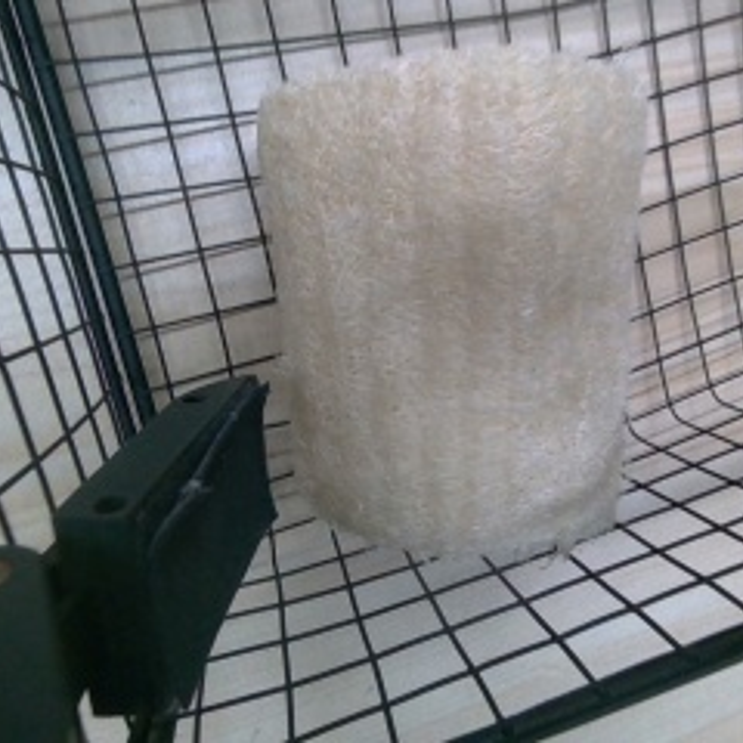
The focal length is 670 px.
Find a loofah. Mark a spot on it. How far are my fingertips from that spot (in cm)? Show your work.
Where the fingertips would meet: at (503, 416), depth ~ 11.4 cm
Loofah: at (453, 162), depth ~ 9.2 cm
Ahead = object depth - fingertip depth = 9.2 - 11.4 = -2.2 cm
Right of the fingertips ~ -0.9 cm
Down from the fingertips ~ -3.6 cm
Total distance = sqrt(ahead**2 + right**2 + down**2) = sqrt((-2.2)**2 + (-0.9)**2 + (-3.6)**2) = 4.3 cm
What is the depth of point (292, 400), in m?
0.108
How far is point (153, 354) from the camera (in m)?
0.143
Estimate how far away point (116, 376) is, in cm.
14.0
